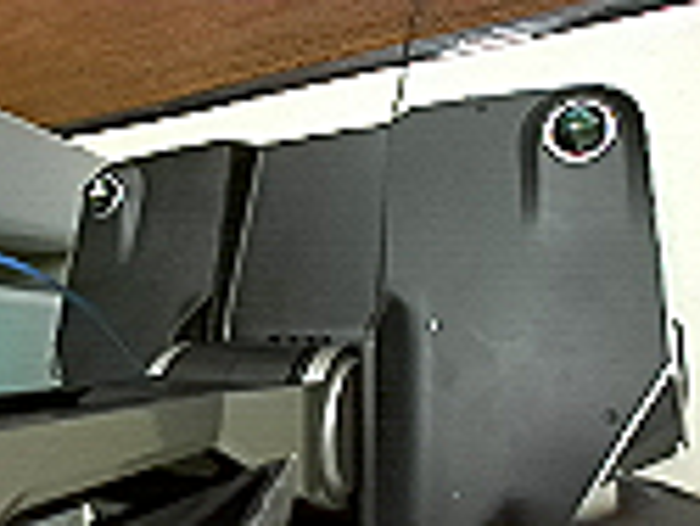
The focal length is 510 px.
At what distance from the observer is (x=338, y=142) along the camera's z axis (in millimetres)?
567

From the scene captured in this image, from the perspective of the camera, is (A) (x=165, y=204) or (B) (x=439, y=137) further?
(A) (x=165, y=204)

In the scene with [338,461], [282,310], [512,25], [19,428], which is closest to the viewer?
[19,428]

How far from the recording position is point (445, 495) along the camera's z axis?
15.55 inches

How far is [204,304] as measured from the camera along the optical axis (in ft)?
1.749

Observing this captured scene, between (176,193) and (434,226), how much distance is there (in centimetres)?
31.2

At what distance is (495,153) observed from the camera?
44.5 centimetres

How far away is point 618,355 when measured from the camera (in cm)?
37.5

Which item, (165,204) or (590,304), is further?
(165,204)

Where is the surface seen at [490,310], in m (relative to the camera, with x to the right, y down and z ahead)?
(0.117, 0.040, 0.416)

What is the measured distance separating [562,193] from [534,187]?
0.023 meters

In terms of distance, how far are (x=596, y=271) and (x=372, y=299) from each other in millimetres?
198

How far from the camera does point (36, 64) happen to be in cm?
117.5

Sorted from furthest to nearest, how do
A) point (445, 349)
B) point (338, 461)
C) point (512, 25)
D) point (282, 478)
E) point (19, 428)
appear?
point (512, 25)
point (445, 349)
point (338, 461)
point (19, 428)
point (282, 478)

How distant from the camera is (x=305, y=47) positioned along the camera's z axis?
0.879 metres

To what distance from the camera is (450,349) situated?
1.377ft

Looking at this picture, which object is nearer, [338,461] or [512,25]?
[338,461]

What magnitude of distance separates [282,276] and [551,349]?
0.277 m

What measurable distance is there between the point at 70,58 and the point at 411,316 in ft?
3.553

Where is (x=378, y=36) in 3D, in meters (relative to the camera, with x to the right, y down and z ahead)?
(0.046, -0.368, 0.816)

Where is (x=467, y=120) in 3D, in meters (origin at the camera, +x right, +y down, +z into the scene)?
(0.109, -0.132, 0.463)

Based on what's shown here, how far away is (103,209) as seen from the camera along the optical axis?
0.622 m

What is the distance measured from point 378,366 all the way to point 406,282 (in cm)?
8.0
